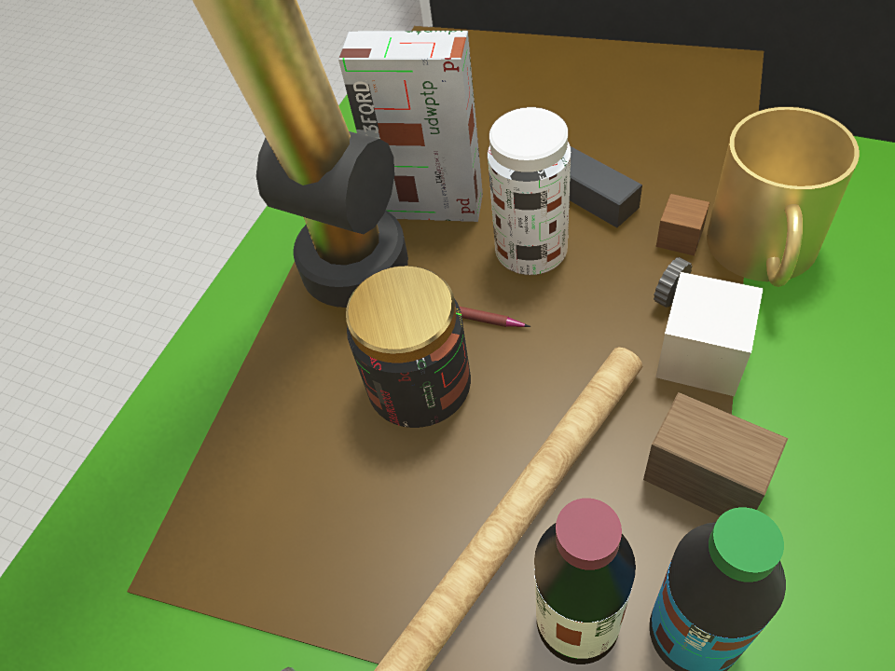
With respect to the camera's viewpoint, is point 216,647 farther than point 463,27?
No

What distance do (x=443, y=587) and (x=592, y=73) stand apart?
54.8 centimetres

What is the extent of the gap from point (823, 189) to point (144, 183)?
1854 mm

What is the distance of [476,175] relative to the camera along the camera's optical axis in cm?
65.9

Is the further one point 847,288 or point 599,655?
point 847,288

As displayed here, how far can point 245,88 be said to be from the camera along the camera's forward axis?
0.476 metres

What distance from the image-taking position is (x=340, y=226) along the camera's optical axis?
568mm

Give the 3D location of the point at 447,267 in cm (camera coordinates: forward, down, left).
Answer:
(65.7, -5.8, 0.0)

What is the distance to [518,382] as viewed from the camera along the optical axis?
1.916 ft

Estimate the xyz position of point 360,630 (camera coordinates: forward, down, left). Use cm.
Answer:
(49.0, 18.7, 5.5)

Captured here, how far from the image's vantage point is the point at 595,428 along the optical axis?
535mm

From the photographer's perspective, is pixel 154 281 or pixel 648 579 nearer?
pixel 648 579

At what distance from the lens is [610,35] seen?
0.912m

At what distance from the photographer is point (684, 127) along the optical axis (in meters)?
0.728

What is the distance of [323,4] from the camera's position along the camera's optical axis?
2.436 m

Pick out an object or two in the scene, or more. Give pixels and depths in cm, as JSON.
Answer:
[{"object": "bottle", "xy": [719, 592], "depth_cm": 35.8}]

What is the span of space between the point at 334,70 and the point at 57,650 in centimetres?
197.9

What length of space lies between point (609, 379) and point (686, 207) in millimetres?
175
